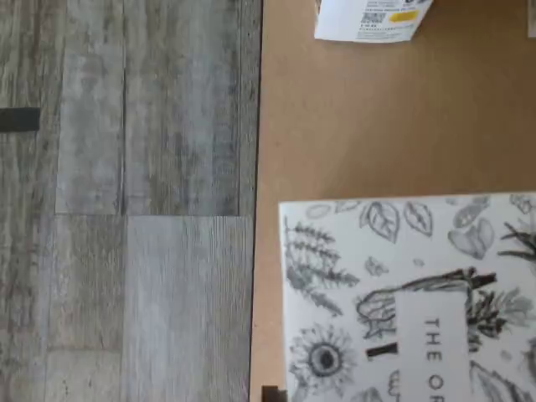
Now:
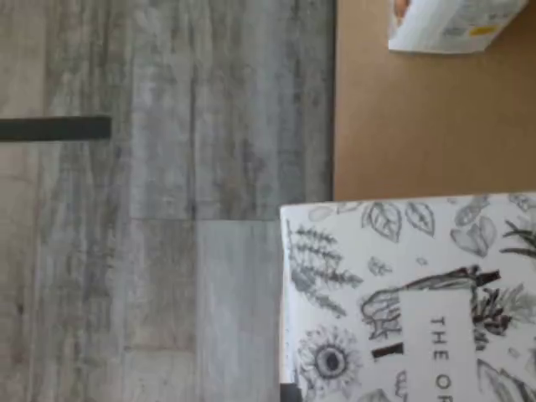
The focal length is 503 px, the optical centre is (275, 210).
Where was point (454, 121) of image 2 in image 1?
[379, 112]
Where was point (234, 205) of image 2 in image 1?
[167, 200]
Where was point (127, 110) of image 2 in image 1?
[56, 101]
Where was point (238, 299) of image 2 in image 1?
[168, 297]
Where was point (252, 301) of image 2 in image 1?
[183, 300]
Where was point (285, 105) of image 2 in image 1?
[220, 97]
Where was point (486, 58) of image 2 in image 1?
[411, 47]
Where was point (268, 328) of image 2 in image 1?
[199, 327]
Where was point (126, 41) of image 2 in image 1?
[57, 31]
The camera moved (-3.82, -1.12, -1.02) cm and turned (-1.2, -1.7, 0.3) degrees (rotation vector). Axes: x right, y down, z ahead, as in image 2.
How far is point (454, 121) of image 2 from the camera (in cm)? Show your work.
Match in image 1: (379, 112)
Lens distortion: small
Without the rotation = (379, 112) rotated by (1.2, 1.7, -0.3) degrees = (395, 100)
Parallax in x = 395 - 454 = -59 px
Pixels from centre = 395 - 275 = 120 px
Depth = (focal length · move right - pixels from centre · move ahead) / parallax = (503 · (-3.82) - 120 · (-1.02)) / (-59) = (-1921.46 - (-122.4)) / (-59) = -1799.06 / (-59) = 30.5 cm
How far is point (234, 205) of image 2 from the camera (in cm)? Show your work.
Match in image 1: (167, 200)
Lens distortion: small
Without the rotation = (167, 200) rotated by (1.2, 1.7, -0.3) degrees = (182, 190)
Parallax in x = 182 - 234 = -52 px
Pixels from centre = 182 - 275 = -93 px
Depth = (focal length · move right - pixels from centre · move ahead) / parallax = (503 · (-3.82) - (-93) · (-1.02)) / (-52) = (-1921.46 - 94.86) / (-52) = -2016.32 / (-52) = 38.8 cm
